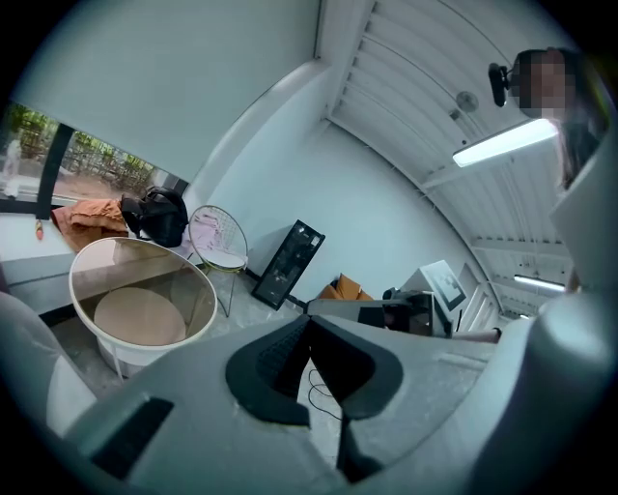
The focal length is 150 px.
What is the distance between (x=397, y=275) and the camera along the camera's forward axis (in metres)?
2.25

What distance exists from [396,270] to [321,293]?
4.412 ft

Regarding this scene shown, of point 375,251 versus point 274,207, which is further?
point 375,251

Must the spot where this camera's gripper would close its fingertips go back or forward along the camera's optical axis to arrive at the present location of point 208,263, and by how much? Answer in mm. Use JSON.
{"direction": "forward", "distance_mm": 693}

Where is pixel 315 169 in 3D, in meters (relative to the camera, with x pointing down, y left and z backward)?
(-1.099, -0.096, -2.038)

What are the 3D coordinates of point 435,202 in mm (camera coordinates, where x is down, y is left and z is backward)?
(-769, -2390, -2181)

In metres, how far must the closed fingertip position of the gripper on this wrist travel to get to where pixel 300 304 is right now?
2.13

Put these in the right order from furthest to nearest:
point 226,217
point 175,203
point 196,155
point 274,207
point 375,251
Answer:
point 375,251 → point 274,207 → point 226,217 → point 196,155 → point 175,203

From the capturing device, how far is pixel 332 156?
205.5 cm

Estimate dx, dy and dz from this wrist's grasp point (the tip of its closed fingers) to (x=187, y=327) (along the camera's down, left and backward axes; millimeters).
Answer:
(381, 634, -454)

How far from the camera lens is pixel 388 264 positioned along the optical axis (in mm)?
2226

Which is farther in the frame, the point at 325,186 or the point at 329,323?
the point at 325,186

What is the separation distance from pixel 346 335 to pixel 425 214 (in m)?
3.14

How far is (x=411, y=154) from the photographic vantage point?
1.86 meters

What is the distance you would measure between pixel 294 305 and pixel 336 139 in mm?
2657

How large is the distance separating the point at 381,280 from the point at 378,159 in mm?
2051

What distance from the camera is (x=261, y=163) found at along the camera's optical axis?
1.36 meters

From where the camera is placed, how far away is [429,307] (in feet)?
0.36

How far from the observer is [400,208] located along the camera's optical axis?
2.21 m

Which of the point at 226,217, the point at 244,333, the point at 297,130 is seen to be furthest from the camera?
the point at 297,130

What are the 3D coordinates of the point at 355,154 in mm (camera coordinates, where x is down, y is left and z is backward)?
(-1449, -762, -2096)

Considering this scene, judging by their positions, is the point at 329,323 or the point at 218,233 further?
the point at 218,233

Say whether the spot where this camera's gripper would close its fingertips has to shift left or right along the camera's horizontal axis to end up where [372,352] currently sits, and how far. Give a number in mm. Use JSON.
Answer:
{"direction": "right", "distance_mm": 22}

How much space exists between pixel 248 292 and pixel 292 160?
6.317 ft

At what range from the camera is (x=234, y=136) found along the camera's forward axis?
93.3cm

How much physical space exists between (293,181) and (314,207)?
19.32 inches

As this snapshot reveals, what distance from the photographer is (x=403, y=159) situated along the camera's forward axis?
2.05m
